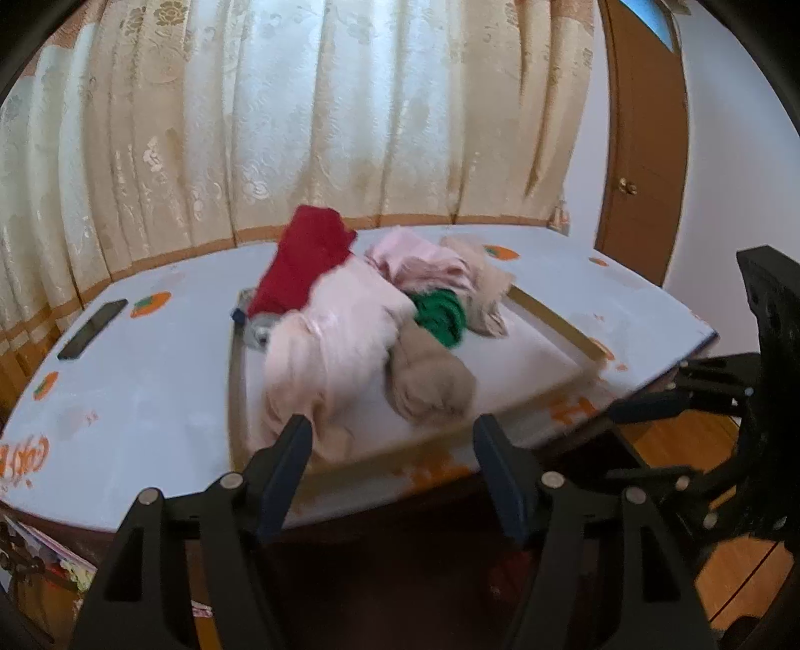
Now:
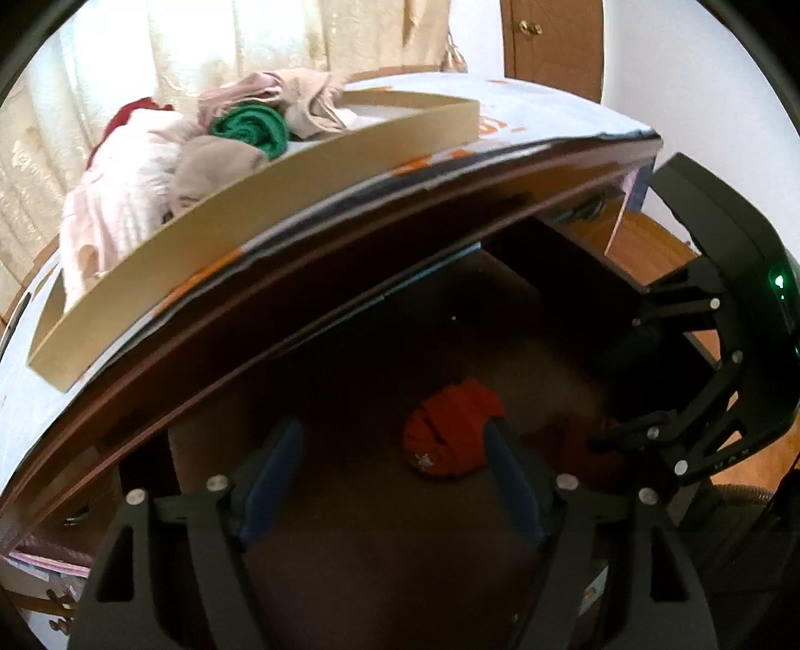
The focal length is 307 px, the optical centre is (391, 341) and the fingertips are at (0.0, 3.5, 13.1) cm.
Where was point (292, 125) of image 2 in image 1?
[468, 317]
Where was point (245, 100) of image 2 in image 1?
[443, 286]
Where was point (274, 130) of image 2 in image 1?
[459, 326]
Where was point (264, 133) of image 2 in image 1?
[451, 324]
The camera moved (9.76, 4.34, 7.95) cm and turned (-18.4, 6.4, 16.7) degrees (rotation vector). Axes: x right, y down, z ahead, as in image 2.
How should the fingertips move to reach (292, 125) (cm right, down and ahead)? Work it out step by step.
Same point in image 1: (468, 317)
Lens distortion: too large to triangulate
Estimated depth ~ 19.1 cm
Right of the camera ~ -7.9 cm
Down from the camera ~ -17.4 cm
From the fingertips = (right, down, depth) - fingertips = (-7.9, -17.4, 19.1) - (0.0, 3.5, 13.1) = (-7.9, -20.9, 6.0) cm
Between the fingers? no
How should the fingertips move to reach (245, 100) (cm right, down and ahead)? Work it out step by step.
Same point in image 1: (443, 286)
Lens distortion: too large to triangulate
Estimated depth ~ 15.2 cm
Right of the camera ~ -10.6 cm
Down from the camera ~ -17.7 cm
From the fingertips = (right, down, depth) - fingertips = (-10.6, -17.7, 15.2) - (0.0, 3.5, 13.1) = (-10.6, -21.2, 2.1) cm
Between the fingers? no
